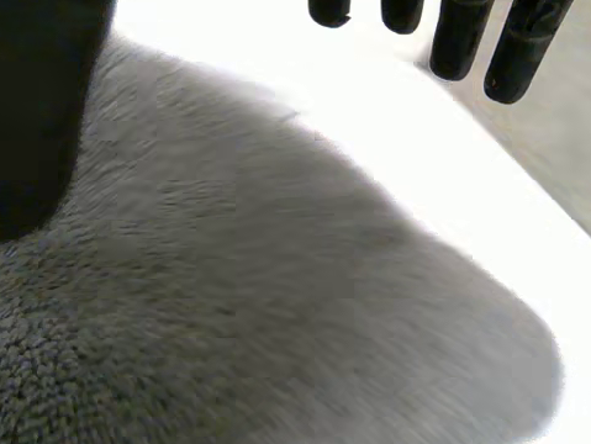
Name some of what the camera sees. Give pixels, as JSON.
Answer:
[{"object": "towel", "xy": [230, 336]}]

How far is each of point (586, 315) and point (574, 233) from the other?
18.7cm

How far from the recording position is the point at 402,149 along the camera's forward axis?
506 millimetres

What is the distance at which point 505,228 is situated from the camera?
0.484 metres

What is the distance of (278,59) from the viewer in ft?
1.758

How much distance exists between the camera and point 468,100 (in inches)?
30.48

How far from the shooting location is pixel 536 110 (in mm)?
682

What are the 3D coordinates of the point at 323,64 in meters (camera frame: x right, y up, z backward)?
(0.035, 0.193, -0.585)

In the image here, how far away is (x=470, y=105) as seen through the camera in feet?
2.531

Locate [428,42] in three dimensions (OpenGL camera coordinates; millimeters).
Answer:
(229, 308, -811)

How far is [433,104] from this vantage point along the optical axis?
2.281 ft

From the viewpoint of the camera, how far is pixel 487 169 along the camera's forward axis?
600mm

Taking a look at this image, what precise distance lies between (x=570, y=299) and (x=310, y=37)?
439 millimetres
